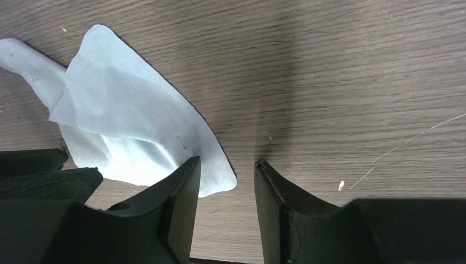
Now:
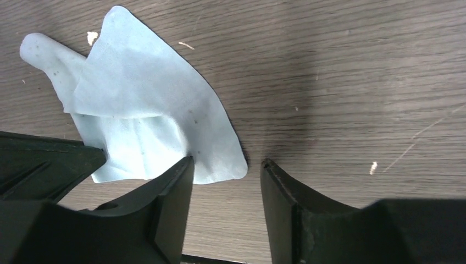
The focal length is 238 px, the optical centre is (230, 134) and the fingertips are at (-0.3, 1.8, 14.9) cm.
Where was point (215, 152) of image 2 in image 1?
[205, 170]
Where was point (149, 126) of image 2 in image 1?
[138, 148]
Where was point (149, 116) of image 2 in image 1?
[137, 139]
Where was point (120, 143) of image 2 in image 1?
[109, 159]
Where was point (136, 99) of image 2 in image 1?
[122, 122]
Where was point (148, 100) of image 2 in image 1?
[135, 124]
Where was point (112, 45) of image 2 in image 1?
[93, 63]
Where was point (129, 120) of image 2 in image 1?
[116, 139]
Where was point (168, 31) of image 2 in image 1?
[153, 56]
